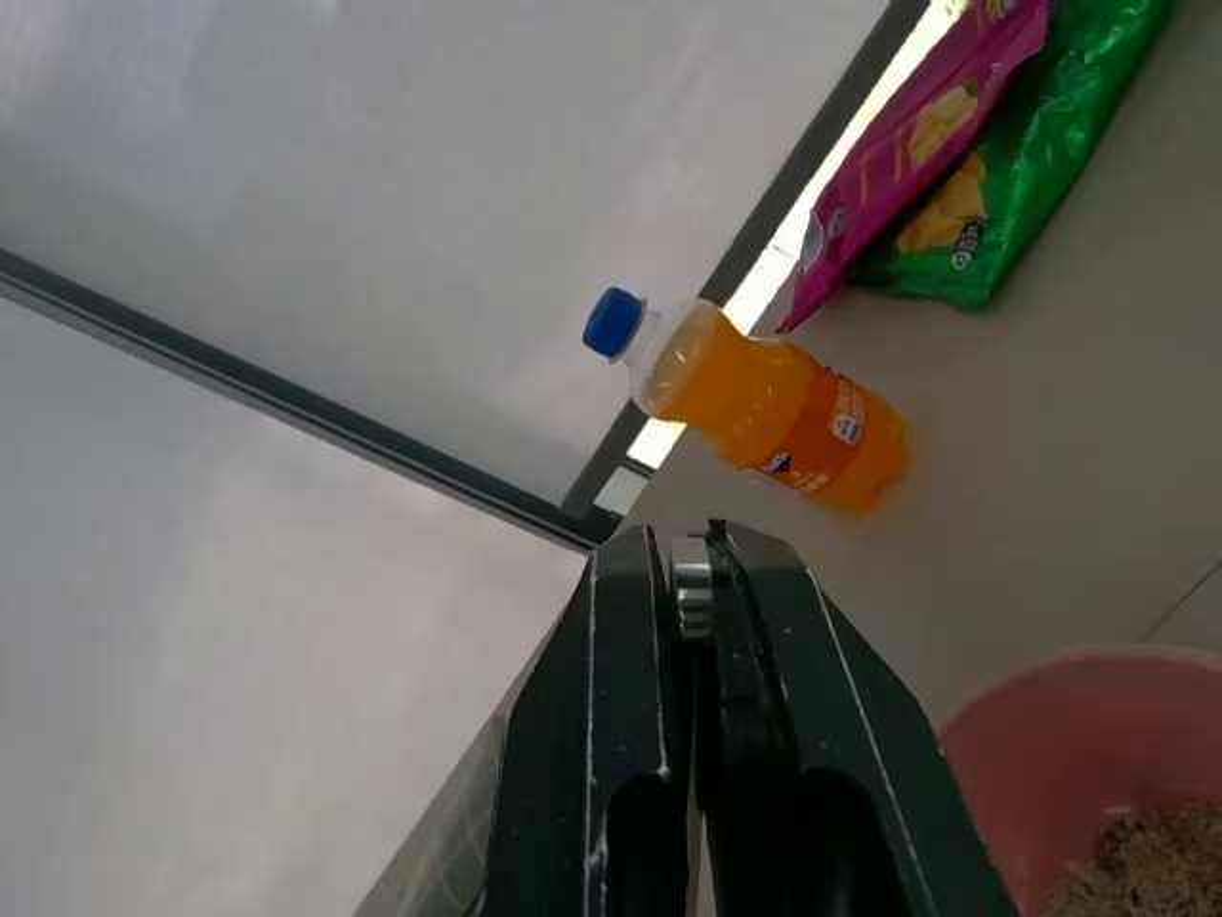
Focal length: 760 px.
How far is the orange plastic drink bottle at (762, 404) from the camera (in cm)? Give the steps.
Physical size ≈ 16.1 cm
Edge pixels: (589, 318), (902, 474)
Size in pixels = √((902 - 589)² + (474 - 318)²) = 350 px
Depth = focal length × physical size / size in pixels = 760 × 16.1 / 350 = 35.0 cm
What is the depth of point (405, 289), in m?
0.698
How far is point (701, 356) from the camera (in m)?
0.319
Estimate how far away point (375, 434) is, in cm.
77.9
